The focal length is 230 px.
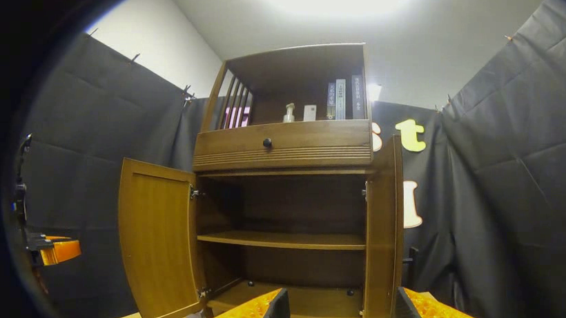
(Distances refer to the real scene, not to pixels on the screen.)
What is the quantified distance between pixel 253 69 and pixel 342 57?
39.2cm

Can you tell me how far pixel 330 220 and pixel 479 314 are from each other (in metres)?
0.94

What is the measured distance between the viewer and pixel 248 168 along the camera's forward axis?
63.8 cm

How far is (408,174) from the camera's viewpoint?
1.27 metres

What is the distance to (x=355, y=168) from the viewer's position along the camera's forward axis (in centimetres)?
55.1

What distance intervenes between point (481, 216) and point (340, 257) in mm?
759

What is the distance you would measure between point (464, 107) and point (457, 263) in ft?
3.56

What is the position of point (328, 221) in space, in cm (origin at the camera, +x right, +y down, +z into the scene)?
(18.8, 29.5, 87.7)

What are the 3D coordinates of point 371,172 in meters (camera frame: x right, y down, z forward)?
(0.212, 0.033, 0.501)

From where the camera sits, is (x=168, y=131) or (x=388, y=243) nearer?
(x=388, y=243)

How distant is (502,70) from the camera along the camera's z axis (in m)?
0.60

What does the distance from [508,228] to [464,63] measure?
184.5cm

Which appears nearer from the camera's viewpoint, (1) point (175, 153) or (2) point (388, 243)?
(2) point (388, 243)

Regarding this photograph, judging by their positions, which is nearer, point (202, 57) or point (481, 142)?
point (481, 142)

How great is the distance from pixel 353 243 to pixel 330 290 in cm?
39.4

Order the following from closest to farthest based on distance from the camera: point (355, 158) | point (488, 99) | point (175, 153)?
point (355, 158) → point (488, 99) → point (175, 153)

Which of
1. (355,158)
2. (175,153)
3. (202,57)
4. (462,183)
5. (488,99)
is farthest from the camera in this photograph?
(202,57)

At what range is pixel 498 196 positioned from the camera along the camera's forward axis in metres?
0.62

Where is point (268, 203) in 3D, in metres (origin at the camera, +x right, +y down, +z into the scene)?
(-0.071, 0.225, 0.982)

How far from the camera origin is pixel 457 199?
0.95 metres

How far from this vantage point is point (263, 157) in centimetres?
63.4

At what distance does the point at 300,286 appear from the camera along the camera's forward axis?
0.80 metres

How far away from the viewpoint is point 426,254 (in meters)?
1.04
